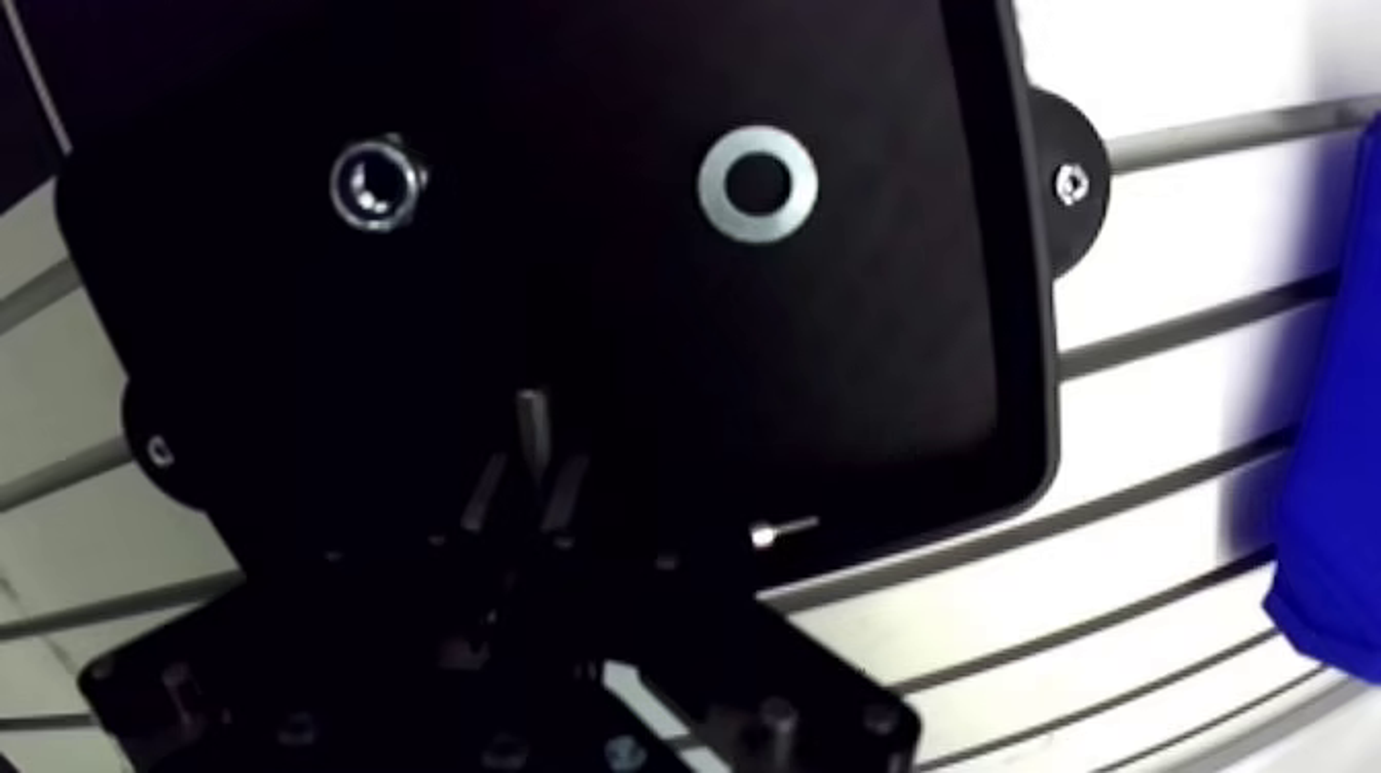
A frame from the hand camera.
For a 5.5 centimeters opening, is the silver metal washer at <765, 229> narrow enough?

Yes.

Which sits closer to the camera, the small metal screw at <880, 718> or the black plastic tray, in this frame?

The closer one is the small metal screw.

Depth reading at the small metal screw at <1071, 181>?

Depth: 14.6 centimeters.

